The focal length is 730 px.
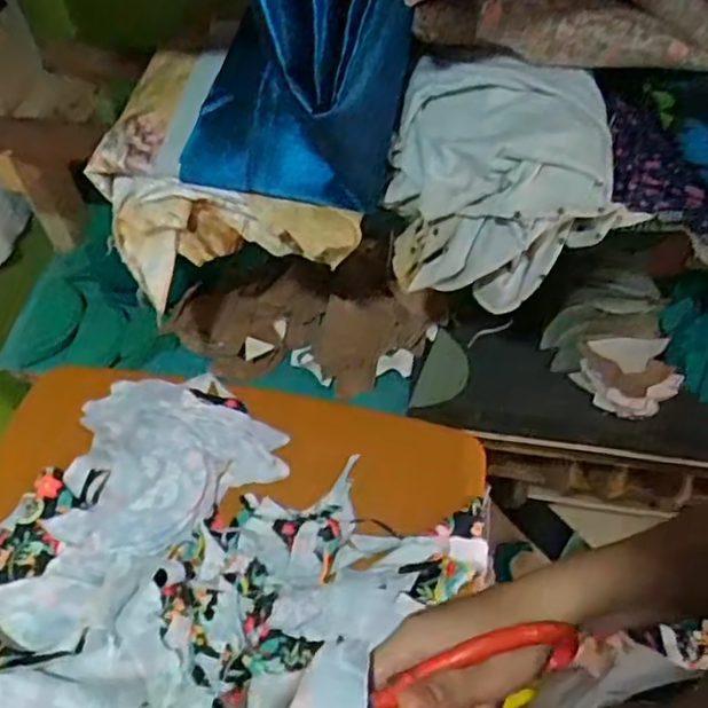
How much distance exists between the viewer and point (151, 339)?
2.864ft

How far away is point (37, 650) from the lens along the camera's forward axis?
58.8 cm

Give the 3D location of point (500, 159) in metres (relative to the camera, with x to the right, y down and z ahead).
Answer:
(0.115, -0.153, 0.574)

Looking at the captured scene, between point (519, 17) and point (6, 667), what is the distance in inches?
25.16

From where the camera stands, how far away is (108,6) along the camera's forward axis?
0.744m

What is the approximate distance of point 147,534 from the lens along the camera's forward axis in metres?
0.635

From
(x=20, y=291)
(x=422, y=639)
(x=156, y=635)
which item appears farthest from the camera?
(x=20, y=291)

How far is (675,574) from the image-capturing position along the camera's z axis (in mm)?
399

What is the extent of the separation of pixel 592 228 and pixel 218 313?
1.479 feet

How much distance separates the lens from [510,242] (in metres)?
0.602

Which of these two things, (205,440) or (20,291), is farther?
(20,291)

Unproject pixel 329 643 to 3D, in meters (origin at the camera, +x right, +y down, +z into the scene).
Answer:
(-0.019, 0.227, 0.571)

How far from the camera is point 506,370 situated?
0.816 m

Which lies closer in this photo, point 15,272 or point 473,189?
point 473,189

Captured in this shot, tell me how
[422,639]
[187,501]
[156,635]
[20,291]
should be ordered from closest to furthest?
[422,639] → [156,635] → [187,501] → [20,291]

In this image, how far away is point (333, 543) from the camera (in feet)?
2.029

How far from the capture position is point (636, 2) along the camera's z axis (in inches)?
21.98

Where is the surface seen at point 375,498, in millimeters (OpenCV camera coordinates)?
(21, 146, 734)

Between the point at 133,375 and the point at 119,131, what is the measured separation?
0.250 meters

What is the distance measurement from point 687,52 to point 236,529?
1.783ft

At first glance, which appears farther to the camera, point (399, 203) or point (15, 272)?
point (15, 272)

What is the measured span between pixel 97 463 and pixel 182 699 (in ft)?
0.750

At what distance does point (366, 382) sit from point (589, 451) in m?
0.258
